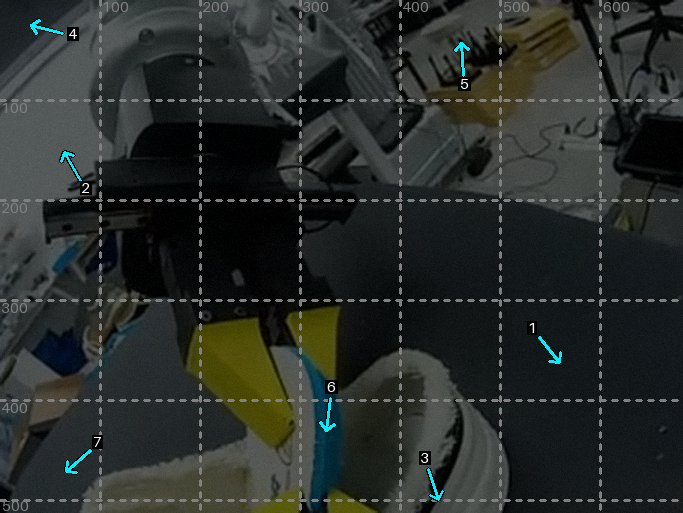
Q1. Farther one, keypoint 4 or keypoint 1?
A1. keypoint 4

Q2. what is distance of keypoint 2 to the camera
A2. 376.8 cm

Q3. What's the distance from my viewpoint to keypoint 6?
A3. 10.7 cm

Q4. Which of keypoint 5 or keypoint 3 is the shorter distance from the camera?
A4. keypoint 3

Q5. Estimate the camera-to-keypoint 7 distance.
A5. 38.5 cm

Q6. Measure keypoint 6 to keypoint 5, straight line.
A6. 237.4 cm

